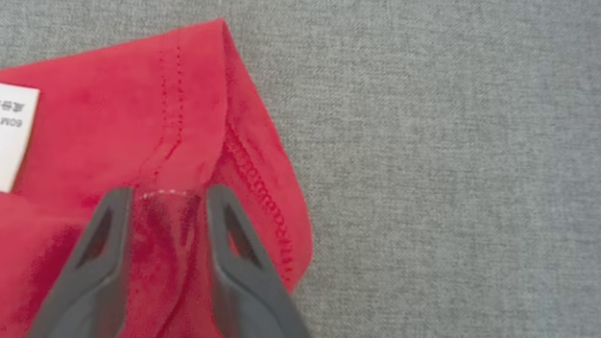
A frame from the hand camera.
the spot at [50, 176] depth (centimeters): 11.1
nearer of the spot at [58, 173] and the spot at [386, 189]: spot at [58, 173]
the spot at [117, 70] depth (centimeters): 12.0
closest to lens, the spot at [186, 193] or the spot at [557, 114]: spot at [186, 193]
est. distance the spot at [557, 114] to the spot at [58, 173] (centimeters): 14.8
